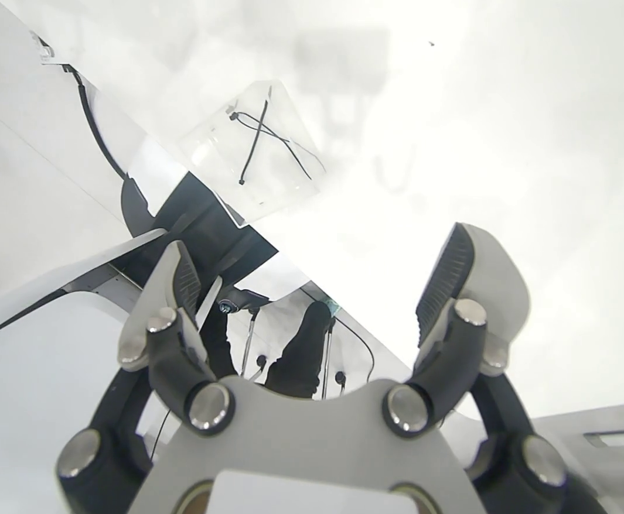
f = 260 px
Can you tell how far the spot at pixel (x=507, y=445) is from the camera? Report lengths in cm.
=> Depth: 6.7cm.
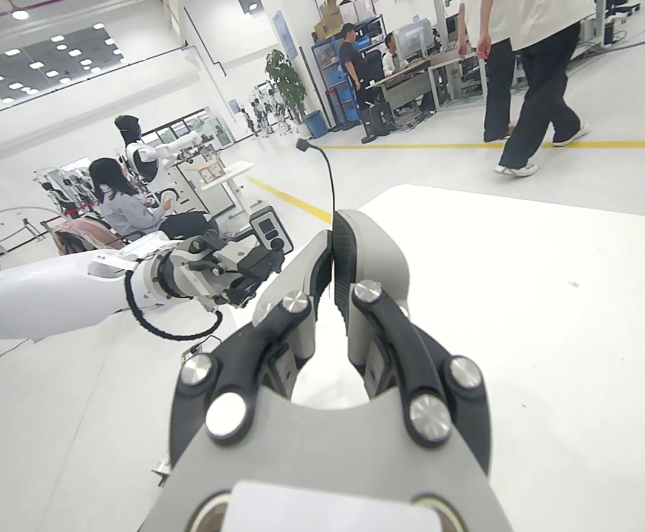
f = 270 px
Can you tell how far the spot at pixel (x=127, y=436) is from the camera? Report lengths in cm.
=> Depth: 143.0cm.
